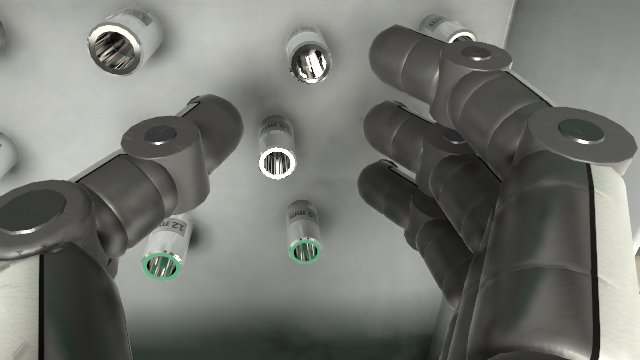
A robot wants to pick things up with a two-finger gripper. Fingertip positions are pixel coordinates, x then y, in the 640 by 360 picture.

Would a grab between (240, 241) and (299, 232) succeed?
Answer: No

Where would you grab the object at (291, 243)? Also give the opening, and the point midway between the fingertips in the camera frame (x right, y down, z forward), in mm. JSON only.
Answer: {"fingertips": [[267, 224], [337, 216]], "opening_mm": 40, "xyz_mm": [-10, 23, 247]}

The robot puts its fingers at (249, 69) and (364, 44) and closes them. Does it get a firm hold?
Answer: Yes

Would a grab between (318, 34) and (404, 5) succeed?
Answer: No

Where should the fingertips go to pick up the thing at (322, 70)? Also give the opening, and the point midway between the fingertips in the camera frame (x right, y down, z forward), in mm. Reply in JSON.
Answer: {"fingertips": [[263, 60], [348, 34]], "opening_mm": 41, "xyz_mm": [-7, -61, 198]}

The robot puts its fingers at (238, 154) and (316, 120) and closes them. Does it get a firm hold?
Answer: Yes

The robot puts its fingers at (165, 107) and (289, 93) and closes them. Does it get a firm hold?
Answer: No

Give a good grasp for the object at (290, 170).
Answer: [[236, 138], [316, 136]]

